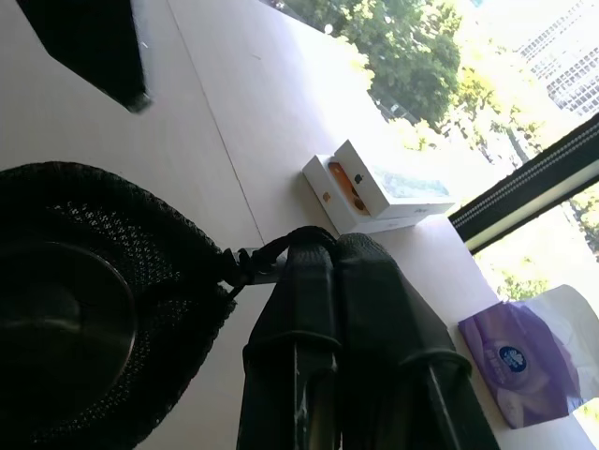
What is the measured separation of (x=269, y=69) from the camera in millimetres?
531

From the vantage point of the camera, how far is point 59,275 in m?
0.128

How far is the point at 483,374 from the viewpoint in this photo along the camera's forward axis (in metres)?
0.421

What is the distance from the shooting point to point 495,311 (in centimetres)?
42.4

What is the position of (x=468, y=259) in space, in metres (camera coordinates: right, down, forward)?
(0.278, 0.052, 0.597)

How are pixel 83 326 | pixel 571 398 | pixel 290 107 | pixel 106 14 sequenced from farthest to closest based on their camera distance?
pixel 290 107 > pixel 571 398 > pixel 83 326 > pixel 106 14

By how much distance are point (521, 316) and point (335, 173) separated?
0.257 metres

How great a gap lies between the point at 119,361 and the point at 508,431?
0.417 m

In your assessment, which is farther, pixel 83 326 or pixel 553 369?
pixel 553 369

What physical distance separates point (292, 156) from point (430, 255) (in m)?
0.237

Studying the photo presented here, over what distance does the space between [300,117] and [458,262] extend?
314mm

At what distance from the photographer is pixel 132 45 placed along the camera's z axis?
0.335ft

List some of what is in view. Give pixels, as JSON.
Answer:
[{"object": "smooth round form", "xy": [55, 322]}]

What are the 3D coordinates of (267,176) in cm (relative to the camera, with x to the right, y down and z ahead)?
(-2.8, -5.1, 38.3)

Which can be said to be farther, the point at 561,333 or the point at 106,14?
the point at 561,333

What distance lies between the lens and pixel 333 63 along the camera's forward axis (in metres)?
0.732

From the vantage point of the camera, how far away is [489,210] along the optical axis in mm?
799

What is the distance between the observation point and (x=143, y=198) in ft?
0.424
